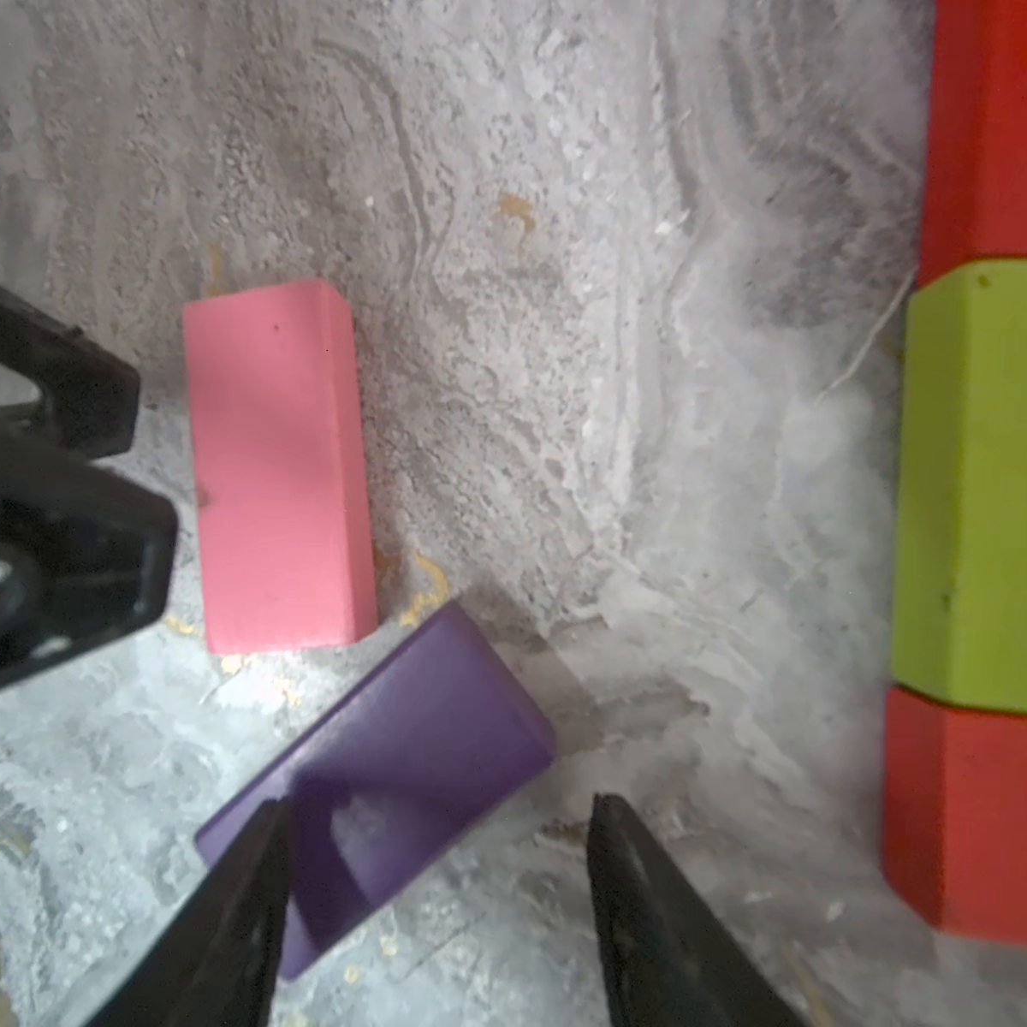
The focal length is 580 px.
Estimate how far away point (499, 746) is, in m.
0.090
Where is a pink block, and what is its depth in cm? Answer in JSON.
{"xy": [288, 590], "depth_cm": 9.8}
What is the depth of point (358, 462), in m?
0.106
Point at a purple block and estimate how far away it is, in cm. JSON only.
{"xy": [431, 743], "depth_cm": 9.2}
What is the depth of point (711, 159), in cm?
10.2
